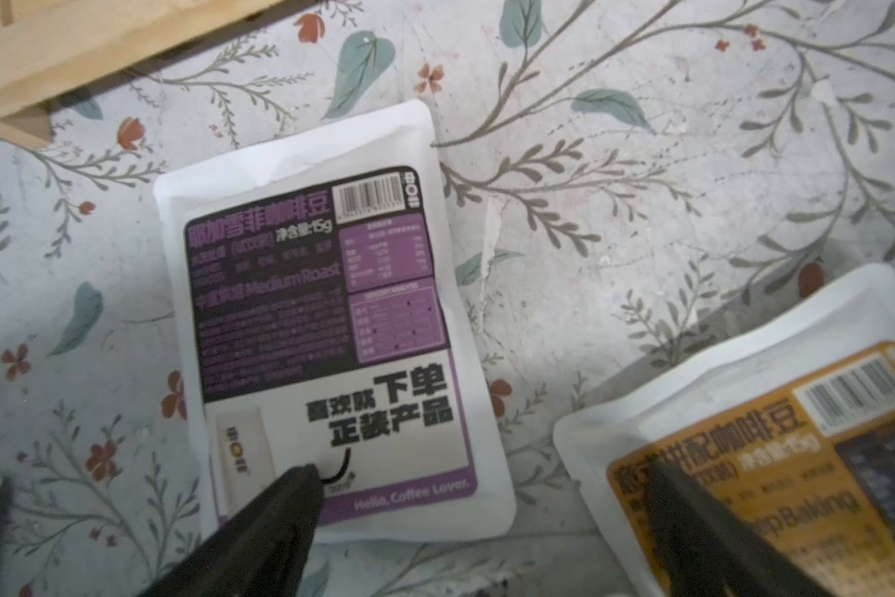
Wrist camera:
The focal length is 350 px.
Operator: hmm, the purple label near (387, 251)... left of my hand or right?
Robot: left
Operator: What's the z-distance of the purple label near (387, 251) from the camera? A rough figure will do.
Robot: 103 millimetres
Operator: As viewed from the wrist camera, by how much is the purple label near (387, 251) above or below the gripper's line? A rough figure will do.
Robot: up: 50 millimetres
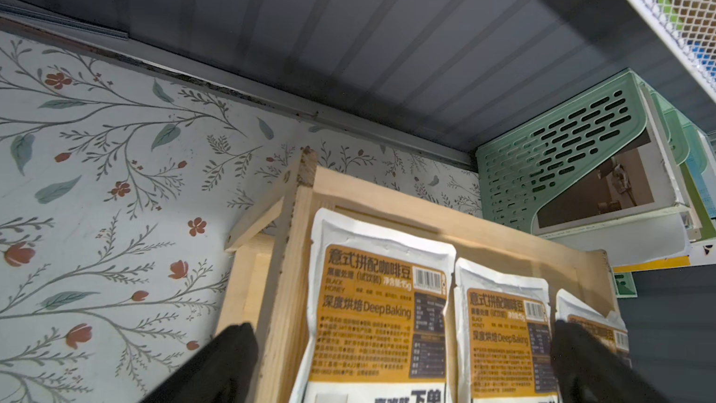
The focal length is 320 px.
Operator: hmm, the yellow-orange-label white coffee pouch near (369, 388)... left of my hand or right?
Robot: left
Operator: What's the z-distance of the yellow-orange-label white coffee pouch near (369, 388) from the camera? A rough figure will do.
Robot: 143 millimetres
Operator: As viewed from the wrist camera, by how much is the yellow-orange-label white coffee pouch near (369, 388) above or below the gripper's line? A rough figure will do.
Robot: down: 63 millimetres
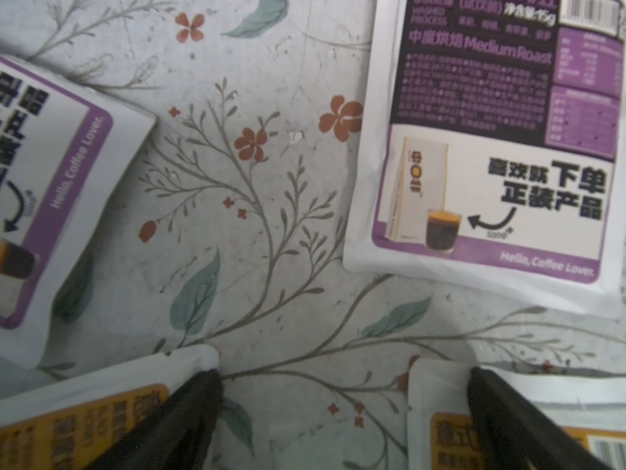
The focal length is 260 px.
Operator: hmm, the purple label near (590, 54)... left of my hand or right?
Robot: right
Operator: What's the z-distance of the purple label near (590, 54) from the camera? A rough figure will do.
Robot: 89 millimetres
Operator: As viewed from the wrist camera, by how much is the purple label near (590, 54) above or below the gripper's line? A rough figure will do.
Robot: up: 99 millimetres
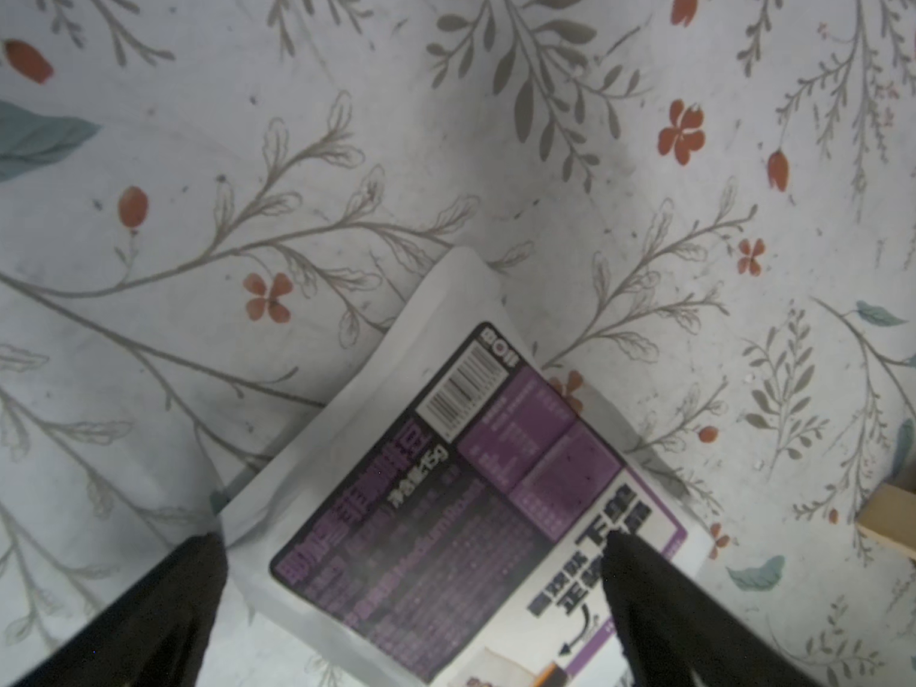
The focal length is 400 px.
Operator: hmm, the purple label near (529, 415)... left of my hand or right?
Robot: right
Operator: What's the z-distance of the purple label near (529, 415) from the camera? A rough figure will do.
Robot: 99 millimetres
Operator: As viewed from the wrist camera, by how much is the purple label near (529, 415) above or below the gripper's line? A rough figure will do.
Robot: up: 25 millimetres
